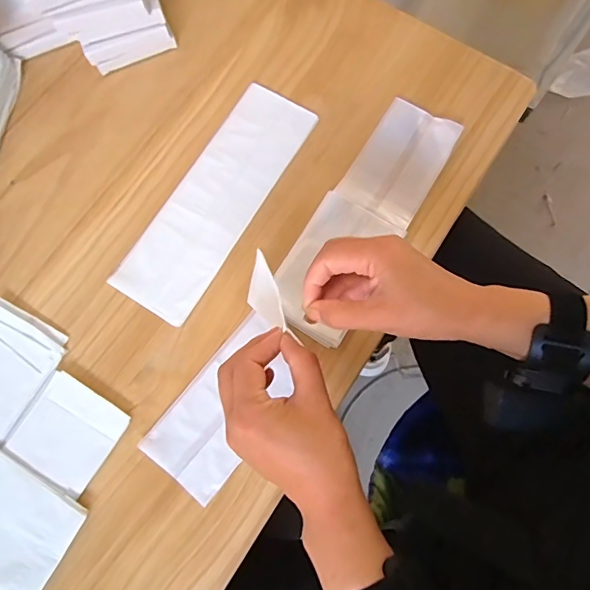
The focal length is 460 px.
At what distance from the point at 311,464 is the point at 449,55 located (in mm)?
433

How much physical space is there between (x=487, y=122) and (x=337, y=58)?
0.558ft

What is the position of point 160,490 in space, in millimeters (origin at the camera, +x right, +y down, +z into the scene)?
(-115, 168, 402)

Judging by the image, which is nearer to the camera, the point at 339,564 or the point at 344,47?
the point at 339,564

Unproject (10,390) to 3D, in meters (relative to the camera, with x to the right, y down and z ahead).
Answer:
(-0.256, 0.086, 0.420)

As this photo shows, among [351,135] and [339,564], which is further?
[351,135]

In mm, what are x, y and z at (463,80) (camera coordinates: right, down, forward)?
(173, -220, 470)

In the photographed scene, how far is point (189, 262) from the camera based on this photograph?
0.441 metres

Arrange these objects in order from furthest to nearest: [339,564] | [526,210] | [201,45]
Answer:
[526,210] > [201,45] > [339,564]

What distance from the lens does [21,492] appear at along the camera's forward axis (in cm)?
39.6

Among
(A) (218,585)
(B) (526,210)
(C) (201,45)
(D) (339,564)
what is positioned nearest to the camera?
(D) (339,564)

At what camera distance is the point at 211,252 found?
44.4 cm

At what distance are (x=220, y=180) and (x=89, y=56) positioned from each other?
7.18 inches

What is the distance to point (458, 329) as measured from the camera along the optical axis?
0.979 feet

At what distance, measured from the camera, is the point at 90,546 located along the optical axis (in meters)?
0.396

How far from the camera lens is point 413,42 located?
485mm

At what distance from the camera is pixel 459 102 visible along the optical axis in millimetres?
467

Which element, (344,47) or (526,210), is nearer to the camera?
(344,47)

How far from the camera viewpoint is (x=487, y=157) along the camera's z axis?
0.470 metres

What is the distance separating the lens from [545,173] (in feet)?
3.308

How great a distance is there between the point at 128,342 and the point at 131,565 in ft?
0.613

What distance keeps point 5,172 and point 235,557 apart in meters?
0.429

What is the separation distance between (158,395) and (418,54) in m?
0.430
